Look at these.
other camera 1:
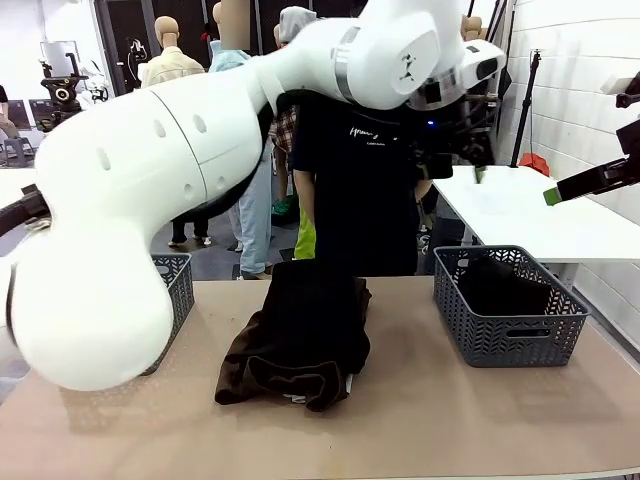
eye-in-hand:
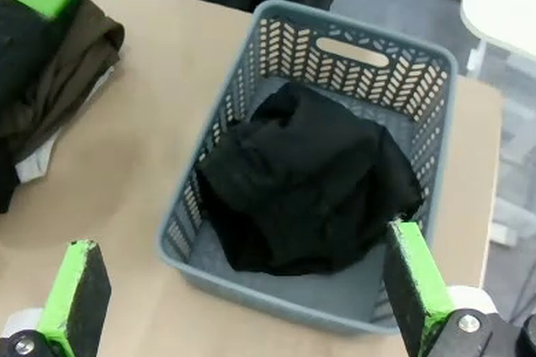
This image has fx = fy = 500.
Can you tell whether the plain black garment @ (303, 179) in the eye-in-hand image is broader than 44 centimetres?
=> No.
